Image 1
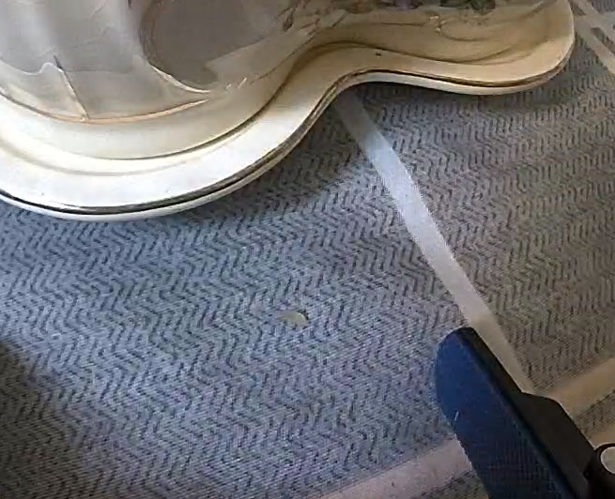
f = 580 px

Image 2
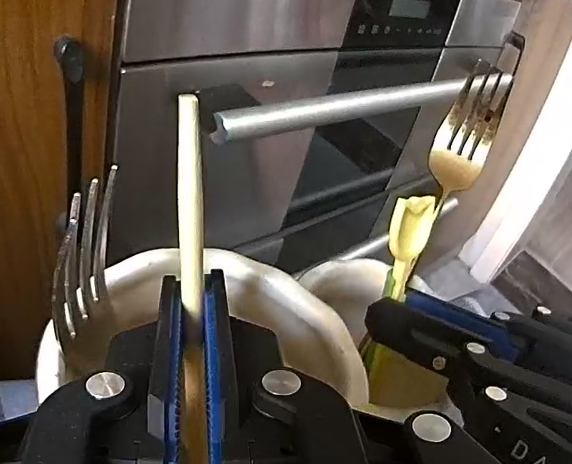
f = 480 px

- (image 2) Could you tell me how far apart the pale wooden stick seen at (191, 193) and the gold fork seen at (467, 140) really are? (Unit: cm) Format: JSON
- {"value_cm": 14.1}
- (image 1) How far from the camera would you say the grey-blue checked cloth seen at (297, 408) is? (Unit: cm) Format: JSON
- {"value_cm": 11.4}
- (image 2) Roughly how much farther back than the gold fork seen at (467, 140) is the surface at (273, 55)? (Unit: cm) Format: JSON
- {"value_cm": 13.2}
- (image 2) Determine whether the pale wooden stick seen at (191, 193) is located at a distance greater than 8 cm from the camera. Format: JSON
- {"value": true}
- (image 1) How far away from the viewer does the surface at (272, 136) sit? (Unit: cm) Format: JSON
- {"value_cm": 11.7}
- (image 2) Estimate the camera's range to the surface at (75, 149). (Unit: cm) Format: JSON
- {"value_cm": 25.8}
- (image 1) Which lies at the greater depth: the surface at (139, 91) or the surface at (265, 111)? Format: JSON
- {"value": "surface at (265, 111)"}
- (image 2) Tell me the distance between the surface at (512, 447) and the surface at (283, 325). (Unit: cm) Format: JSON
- {"value_cm": 7.6}
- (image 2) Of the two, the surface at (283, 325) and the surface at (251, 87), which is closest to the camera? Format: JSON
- {"value": "surface at (283, 325)"}
